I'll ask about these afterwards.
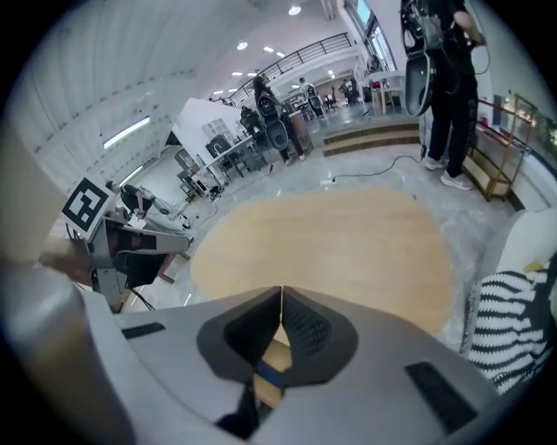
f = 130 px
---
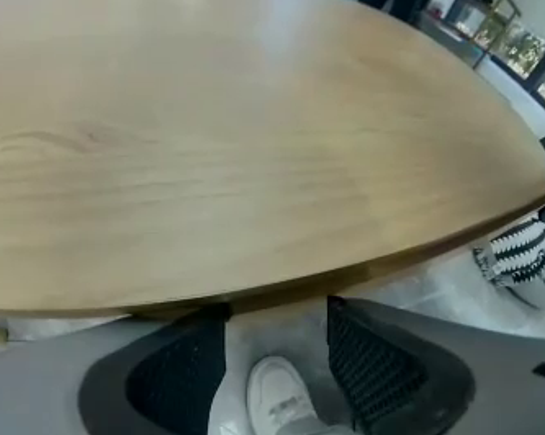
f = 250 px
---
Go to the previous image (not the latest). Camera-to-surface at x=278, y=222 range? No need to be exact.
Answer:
The range from the camera to the surface at x=278, y=222 is 51 centimeters.
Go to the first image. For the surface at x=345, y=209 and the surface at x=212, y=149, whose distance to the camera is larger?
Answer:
Of the pair the surface at x=345, y=209 and the surface at x=212, y=149, the one farther out is the surface at x=212, y=149.
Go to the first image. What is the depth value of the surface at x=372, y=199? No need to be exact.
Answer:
The distance from the camera to the surface at x=372, y=199 is 37 centimeters.
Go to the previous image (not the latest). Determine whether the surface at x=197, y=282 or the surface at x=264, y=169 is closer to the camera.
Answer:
In the comparison between the surface at x=197, y=282 and the surface at x=264, y=169, the closer to the camera is the surface at x=197, y=282.
